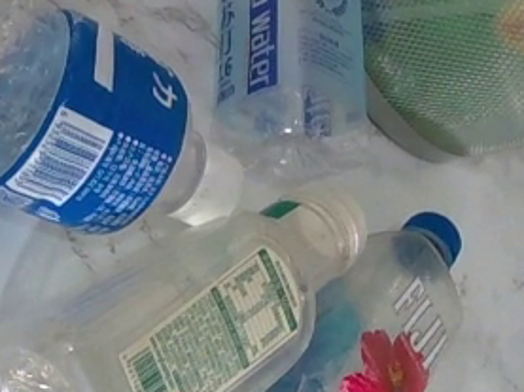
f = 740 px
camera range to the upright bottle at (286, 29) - 308 millimeters
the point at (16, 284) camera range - 249 millimeters
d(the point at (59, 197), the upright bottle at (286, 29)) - 134 millimeters
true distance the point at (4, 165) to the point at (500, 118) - 285 millimeters
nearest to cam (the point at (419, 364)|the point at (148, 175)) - the point at (148, 175)
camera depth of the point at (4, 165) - 211 millimeters
